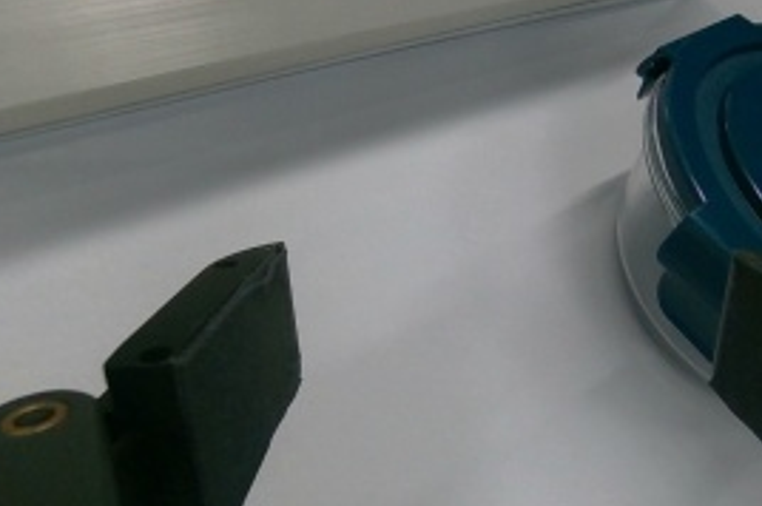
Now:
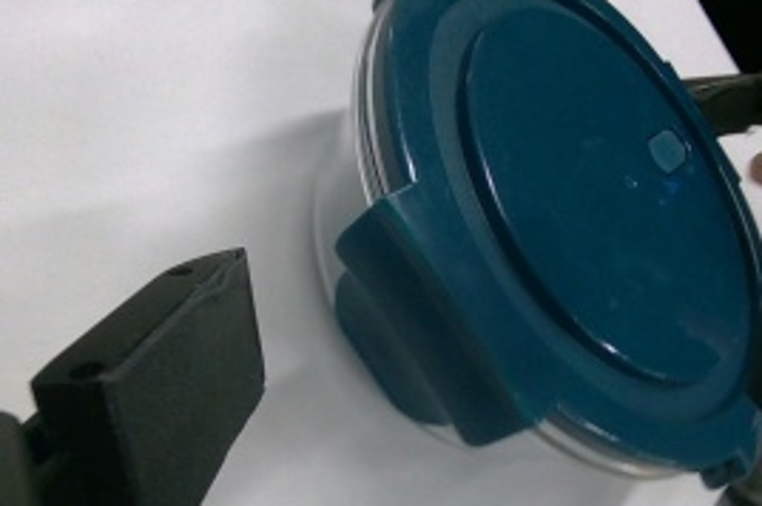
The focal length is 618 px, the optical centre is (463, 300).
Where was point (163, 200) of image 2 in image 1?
[513, 264]
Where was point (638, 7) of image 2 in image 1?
out of view
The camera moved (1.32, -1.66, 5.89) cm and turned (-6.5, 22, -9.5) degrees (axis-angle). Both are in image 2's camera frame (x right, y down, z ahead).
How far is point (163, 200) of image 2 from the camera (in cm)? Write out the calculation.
Same point in image 1: (513, 264)
Lens distortion: small
Without the rotation = (513, 264) rotated by (6.5, -22, 9.5) degrees = (281, 178)
Shift in x = 281 − 163 = 118 px
Pixels from centre = 281 − 463 = -182 px
Depth = (focal length × move right − pixels from centre × move ahead) / shift = (618 × 1.32 − (-182) × 5.89) / 118 = (815.76 − (-1071.98)) / 118 = 1887.74 / 118 = 16.0 cm
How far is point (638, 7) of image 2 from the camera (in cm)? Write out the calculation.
Same point in image 1: out of view, so can't triangulate
Depth by eye ≈ 39.9 cm
